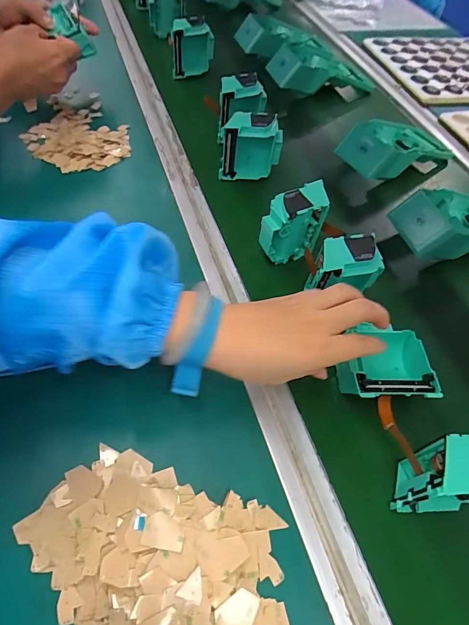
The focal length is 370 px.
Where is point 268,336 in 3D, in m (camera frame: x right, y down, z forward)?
(0.024, 0.018, 0.270)

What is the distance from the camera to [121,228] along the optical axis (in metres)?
0.265

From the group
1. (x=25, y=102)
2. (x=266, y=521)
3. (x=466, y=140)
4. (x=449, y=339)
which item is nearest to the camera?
(x=266, y=521)

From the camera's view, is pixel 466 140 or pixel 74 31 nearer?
pixel 74 31

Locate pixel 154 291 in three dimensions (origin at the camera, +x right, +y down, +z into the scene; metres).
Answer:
(-0.054, -0.014, 0.253)

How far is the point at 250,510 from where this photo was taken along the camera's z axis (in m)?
0.279

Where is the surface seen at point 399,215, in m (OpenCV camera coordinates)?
(0.200, -0.117, 0.463)

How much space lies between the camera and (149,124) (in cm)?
56.2

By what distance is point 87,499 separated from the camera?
272mm

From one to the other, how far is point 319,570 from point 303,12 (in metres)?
1.107

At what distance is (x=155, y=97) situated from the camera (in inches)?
24.49

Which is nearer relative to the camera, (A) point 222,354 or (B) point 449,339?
(A) point 222,354

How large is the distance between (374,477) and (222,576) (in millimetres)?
146

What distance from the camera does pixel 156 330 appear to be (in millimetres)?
255

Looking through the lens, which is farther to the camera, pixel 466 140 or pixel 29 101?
pixel 466 140

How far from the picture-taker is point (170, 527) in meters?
0.262

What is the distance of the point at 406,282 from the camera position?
0.444 meters

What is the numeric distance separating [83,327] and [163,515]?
0.149 metres

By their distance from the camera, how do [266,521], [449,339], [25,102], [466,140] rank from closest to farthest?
[266,521] → [449,339] → [25,102] → [466,140]

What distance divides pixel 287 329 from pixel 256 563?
16.7 centimetres

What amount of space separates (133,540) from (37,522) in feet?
0.243

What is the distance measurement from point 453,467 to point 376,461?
0.079 meters

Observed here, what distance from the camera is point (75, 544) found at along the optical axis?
255 mm
